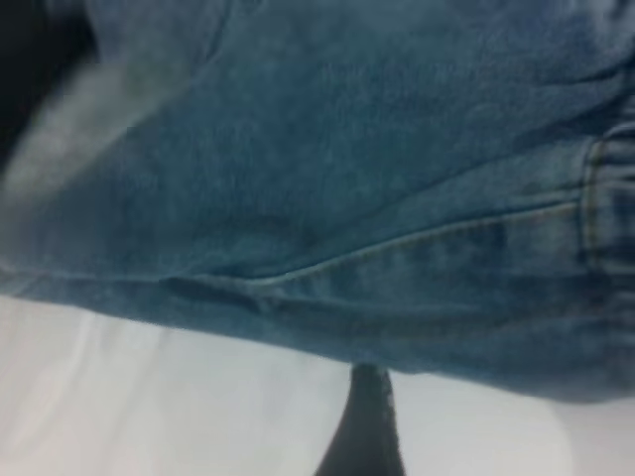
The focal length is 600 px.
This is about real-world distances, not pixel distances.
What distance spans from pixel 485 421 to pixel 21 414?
296 mm

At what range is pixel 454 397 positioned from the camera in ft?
0.787

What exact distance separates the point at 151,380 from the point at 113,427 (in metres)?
0.042

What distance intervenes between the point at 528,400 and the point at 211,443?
157 mm

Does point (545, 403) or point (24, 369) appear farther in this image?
point (24, 369)

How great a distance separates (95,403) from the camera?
0.350 meters

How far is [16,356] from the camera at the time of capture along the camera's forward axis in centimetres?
39.4

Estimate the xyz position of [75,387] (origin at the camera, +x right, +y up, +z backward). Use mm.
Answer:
(-140, -85, -360)

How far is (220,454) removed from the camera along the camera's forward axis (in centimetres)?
29.9

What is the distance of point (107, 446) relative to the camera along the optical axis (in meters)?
0.341

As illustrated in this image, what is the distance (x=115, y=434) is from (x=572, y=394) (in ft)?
0.800

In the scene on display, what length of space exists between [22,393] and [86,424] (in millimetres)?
66

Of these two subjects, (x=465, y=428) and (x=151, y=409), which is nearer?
(x=465, y=428)

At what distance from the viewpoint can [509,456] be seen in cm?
22.6

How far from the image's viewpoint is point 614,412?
8.23 inches

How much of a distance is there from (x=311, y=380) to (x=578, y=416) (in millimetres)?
110

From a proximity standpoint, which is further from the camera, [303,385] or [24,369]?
[24,369]

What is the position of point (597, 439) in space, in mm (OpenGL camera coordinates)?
(99, -68, -211)

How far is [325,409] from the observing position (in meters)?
0.269

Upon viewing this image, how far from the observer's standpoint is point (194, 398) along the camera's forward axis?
0.308m

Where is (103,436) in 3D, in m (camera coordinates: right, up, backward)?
(-0.118, -0.110, -0.344)
